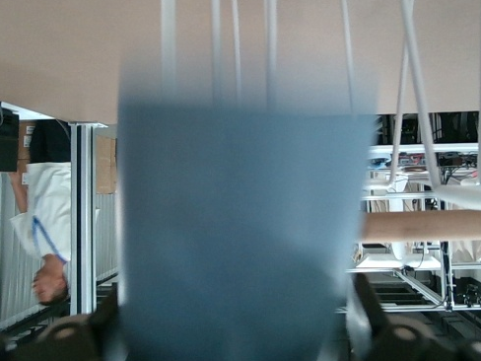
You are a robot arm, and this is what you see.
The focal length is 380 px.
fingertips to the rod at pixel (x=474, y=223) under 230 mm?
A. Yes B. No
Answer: A
